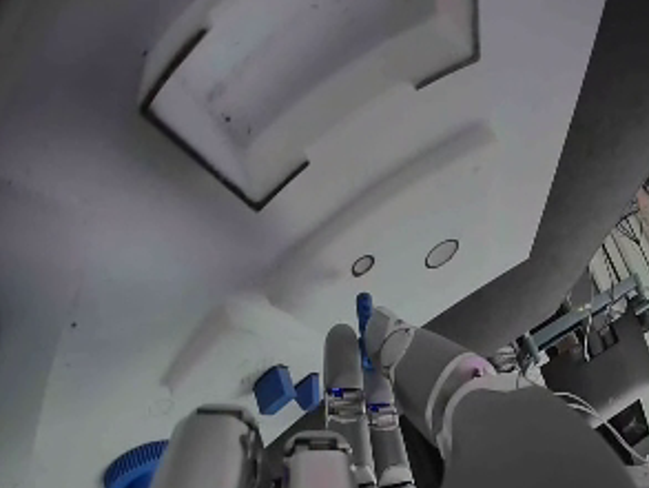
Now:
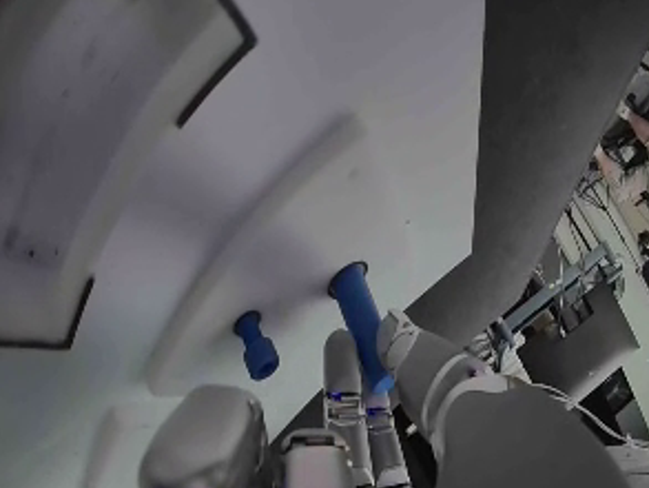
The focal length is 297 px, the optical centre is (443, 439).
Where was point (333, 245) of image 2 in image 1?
[440, 220]
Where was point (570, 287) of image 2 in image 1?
[598, 313]
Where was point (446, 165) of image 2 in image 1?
[531, 177]
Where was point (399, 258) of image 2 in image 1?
[478, 247]
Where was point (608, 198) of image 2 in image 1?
[641, 232]
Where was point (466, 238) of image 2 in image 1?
[529, 243]
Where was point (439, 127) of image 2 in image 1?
[535, 147]
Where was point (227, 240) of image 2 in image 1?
[376, 186]
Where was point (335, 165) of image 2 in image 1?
[464, 156]
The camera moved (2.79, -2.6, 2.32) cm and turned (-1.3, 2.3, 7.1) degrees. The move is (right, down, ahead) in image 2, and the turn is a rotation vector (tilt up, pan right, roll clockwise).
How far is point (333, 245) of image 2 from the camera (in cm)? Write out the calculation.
Same point in image 1: (440, 220)
Lens distortion: too large to triangulate
Depth ≈ 10.7 cm
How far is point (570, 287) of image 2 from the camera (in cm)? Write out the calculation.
Same point in image 1: (598, 313)
Lens distortion: too large to triangulate
Depth ≈ 131.2 cm
